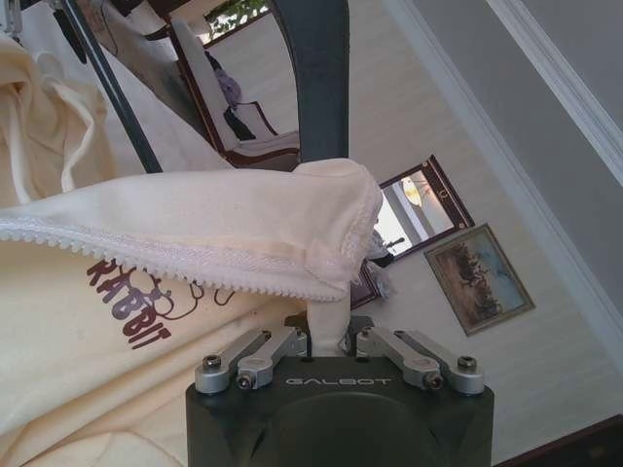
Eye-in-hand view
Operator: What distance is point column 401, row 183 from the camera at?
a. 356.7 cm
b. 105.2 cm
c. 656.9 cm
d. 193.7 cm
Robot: a
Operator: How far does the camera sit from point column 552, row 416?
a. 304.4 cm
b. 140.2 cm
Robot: a
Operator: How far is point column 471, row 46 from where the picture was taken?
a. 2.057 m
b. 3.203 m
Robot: b
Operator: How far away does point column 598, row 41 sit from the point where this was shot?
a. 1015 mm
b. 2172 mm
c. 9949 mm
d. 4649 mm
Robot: b
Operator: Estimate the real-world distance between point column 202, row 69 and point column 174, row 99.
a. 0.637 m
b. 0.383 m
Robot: b
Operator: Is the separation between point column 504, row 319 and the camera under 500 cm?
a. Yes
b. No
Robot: a
